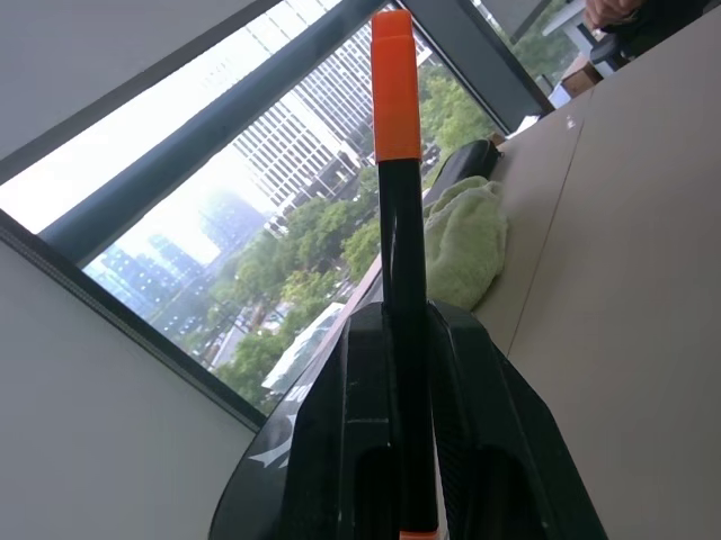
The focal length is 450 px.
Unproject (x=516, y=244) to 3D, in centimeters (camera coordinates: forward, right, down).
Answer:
(48.0, 16.9, -2.9)

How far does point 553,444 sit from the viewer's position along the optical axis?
0.207ft

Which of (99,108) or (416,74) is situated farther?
(99,108)

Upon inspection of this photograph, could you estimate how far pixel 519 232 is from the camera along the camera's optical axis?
49.5 centimetres

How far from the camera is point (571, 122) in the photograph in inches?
24.29

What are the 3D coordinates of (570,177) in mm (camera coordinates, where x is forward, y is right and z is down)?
(496, 236, -107)

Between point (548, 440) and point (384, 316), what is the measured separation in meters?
0.038

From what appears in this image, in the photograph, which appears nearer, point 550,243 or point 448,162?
point 550,243

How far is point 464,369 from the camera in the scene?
2.71 inches

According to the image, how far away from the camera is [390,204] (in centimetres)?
9.4

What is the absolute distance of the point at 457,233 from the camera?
17.85 inches

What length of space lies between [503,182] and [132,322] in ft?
2.793

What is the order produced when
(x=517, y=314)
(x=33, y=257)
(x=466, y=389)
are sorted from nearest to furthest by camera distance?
(x=466, y=389) → (x=517, y=314) → (x=33, y=257)

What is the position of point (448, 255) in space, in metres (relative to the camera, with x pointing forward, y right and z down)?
(0.440, 0.087, -0.016)

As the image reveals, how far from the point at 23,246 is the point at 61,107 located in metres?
0.330

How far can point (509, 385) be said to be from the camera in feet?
0.230

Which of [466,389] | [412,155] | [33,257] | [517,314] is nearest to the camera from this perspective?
[466,389]

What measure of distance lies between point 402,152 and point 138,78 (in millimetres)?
1271

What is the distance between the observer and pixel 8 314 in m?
0.842

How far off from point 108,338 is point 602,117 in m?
0.996

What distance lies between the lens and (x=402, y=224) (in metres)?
0.092

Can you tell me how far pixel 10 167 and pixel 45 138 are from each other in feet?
0.314

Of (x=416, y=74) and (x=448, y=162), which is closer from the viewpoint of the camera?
(x=416, y=74)
